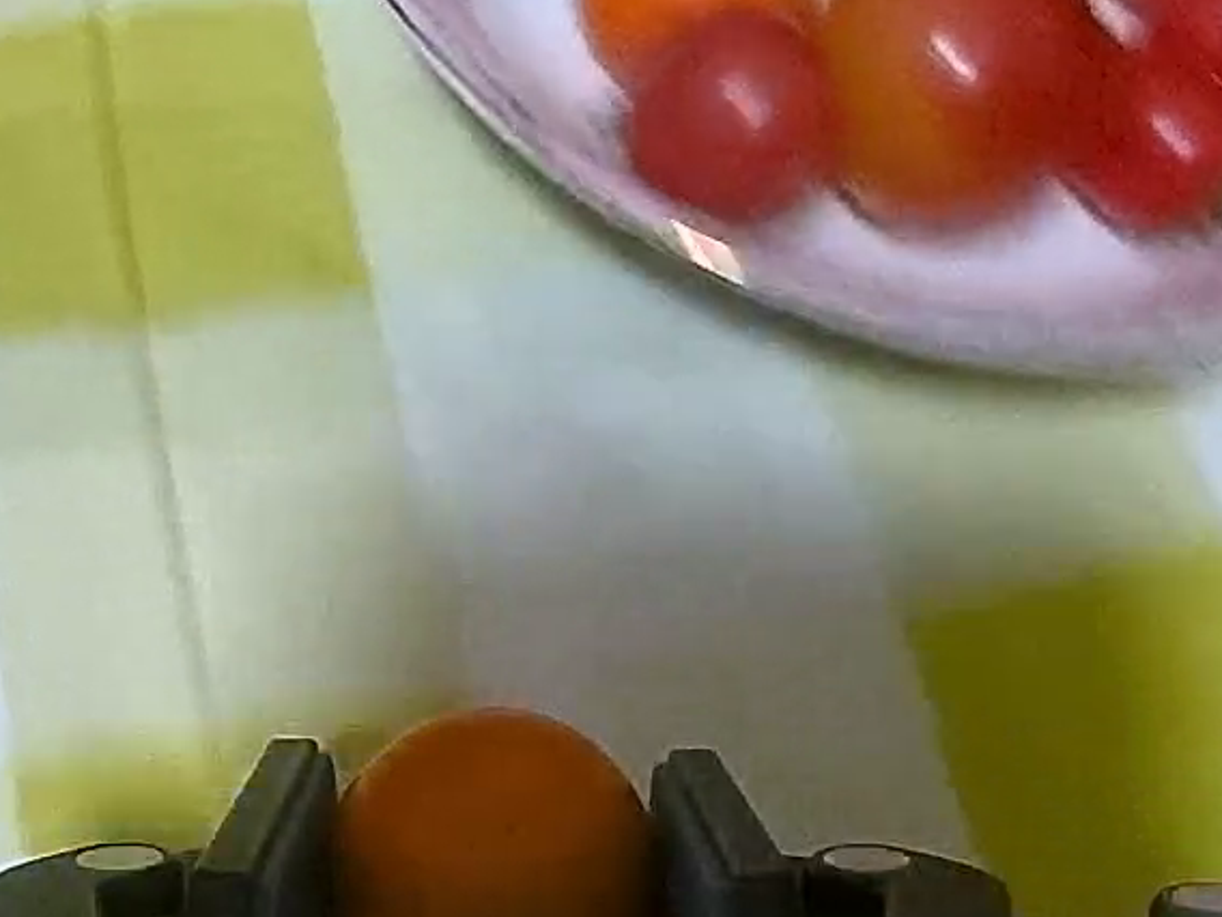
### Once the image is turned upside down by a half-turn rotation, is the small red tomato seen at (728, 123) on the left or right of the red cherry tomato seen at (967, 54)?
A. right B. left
A

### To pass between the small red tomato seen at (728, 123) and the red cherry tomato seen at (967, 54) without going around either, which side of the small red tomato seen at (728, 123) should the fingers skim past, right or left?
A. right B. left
A

